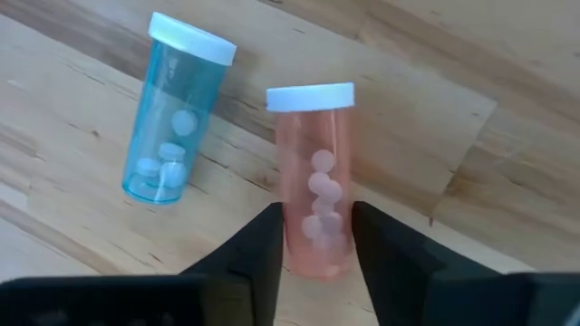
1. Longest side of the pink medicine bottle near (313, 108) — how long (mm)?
About 63 mm
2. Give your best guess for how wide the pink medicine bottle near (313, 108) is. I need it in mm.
About 23 mm
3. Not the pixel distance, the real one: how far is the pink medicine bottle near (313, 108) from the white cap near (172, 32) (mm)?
About 51 mm
